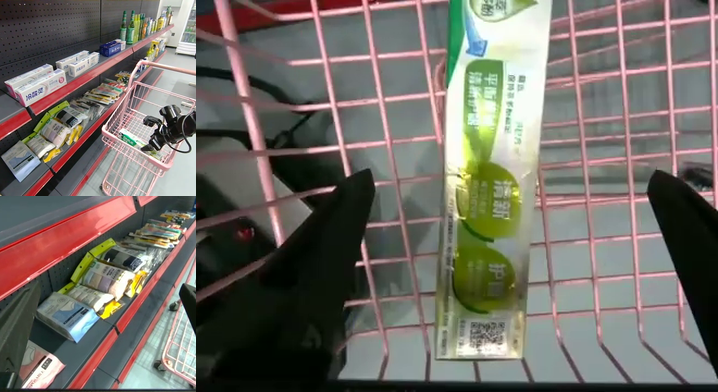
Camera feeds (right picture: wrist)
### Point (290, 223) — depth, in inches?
It's 25.2 inches away.

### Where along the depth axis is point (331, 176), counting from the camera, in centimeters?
About 81.4 centimeters.

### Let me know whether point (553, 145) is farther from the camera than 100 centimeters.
No.

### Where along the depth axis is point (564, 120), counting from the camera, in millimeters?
Maybe 703 millimeters.

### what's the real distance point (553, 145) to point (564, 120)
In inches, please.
It comes to 2.2 inches.

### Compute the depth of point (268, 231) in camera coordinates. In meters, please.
About 0.622 meters from the camera.

